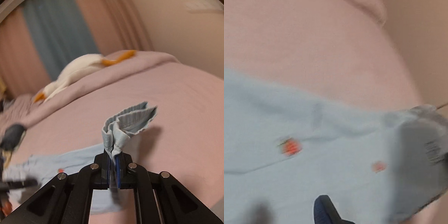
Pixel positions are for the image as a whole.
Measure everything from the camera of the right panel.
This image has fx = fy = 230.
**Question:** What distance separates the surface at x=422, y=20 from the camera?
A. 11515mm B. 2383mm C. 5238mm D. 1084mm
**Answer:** D.

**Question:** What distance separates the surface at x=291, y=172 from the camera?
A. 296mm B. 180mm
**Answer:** B.

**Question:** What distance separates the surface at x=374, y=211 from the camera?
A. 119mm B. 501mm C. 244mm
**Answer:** C.

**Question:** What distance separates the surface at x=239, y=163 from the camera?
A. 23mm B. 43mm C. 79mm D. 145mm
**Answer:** D.

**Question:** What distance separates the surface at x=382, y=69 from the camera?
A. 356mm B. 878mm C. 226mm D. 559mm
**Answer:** D.

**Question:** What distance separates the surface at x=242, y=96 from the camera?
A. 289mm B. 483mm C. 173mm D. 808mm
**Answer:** C.

